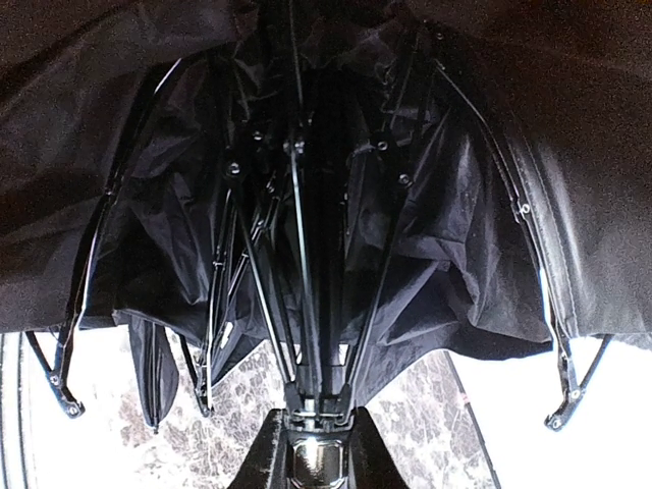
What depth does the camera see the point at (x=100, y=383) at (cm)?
37.2 centimeters.

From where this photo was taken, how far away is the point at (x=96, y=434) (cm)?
33.1 centimeters.

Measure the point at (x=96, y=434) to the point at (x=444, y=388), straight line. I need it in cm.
57.7 centimeters.

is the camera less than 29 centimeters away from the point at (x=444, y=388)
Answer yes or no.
No.

